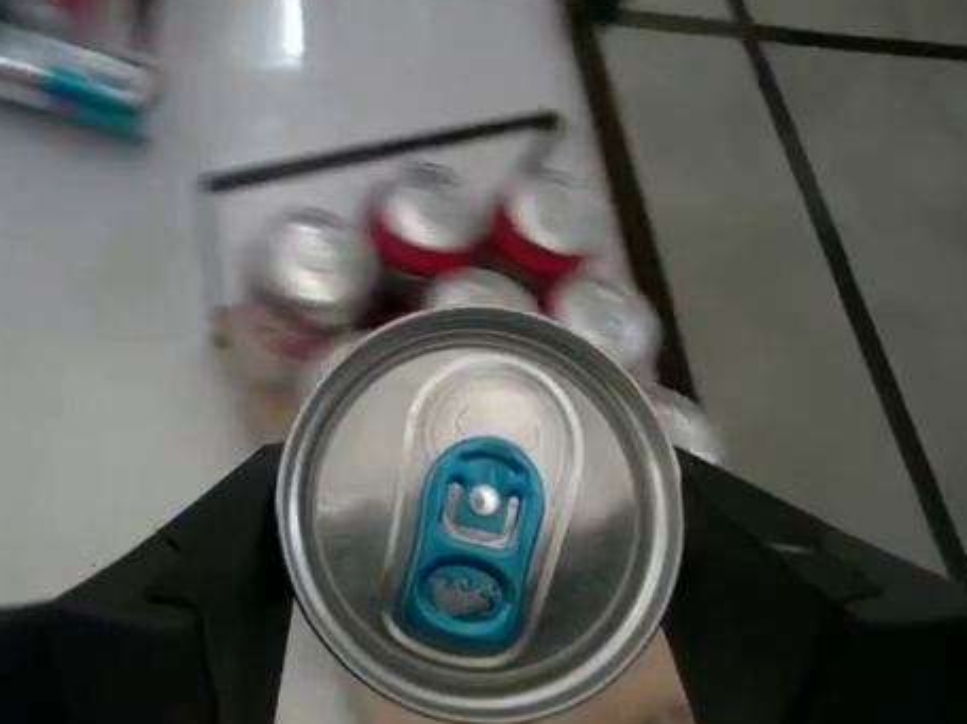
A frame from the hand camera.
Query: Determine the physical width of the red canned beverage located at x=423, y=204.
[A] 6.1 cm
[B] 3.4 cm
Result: A
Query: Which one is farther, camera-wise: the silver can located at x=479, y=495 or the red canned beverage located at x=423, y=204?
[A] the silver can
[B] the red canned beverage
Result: B
